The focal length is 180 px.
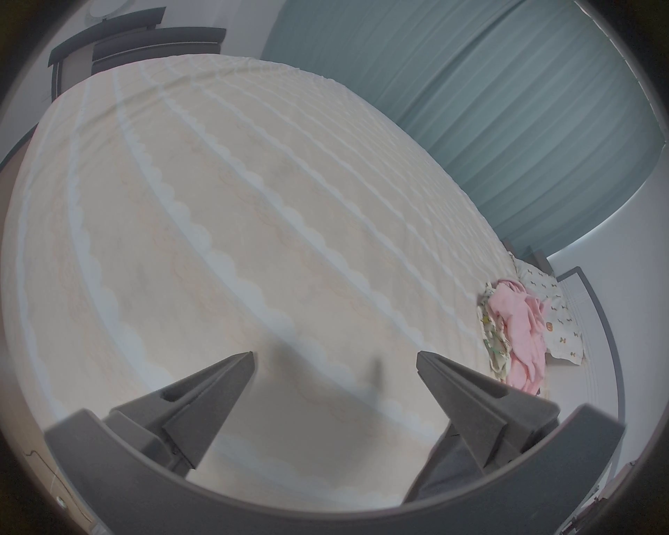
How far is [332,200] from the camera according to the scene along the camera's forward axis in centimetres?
20.0

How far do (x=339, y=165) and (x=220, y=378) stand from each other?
27.9cm

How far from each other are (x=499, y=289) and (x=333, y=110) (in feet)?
1.88

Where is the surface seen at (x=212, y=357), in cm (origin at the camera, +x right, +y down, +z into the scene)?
(-7.0, 5.2, 8.5)

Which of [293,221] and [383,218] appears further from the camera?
[383,218]

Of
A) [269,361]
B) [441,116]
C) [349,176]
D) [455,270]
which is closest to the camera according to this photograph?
[269,361]

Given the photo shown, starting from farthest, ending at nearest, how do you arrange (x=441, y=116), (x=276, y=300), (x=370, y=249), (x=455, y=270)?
(x=441, y=116), (x=455, y=270), (x=370, y=249), (x=276, y=300)

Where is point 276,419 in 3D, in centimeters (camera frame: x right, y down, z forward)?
(-3.4, 9.1, 8.5)

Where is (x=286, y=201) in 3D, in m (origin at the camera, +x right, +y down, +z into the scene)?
(-0.046, -0.064, 0.166)

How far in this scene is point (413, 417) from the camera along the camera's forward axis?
4.91 inches

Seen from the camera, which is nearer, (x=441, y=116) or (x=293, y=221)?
(x=293, y=221)

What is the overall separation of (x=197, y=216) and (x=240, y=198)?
0.135ft

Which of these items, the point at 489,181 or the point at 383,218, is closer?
the point at 383,218

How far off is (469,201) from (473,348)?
0.95 metres

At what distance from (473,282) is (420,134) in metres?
1.31

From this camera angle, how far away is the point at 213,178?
137 mm

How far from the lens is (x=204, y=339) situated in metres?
0.09

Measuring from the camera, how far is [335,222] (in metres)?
0.19

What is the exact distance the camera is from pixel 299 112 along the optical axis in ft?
0.95

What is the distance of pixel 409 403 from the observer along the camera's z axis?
0.13 metres

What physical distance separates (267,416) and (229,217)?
0.468ft

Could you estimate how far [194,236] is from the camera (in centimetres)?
10.9

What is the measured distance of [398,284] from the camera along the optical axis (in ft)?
0.63
